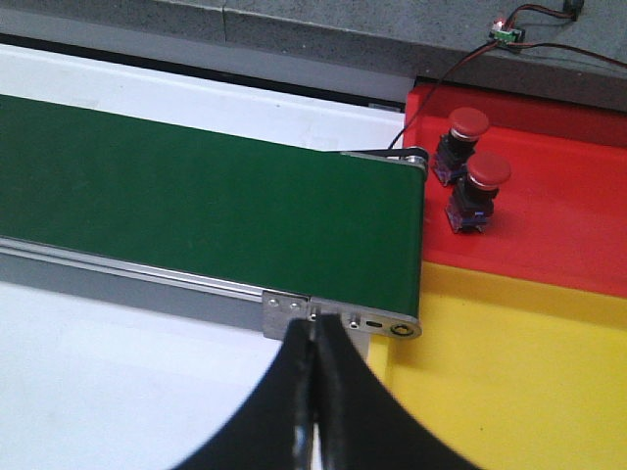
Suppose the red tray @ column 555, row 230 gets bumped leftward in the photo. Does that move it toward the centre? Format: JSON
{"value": "yes"}
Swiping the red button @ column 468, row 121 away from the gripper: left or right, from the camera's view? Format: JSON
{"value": "right"}
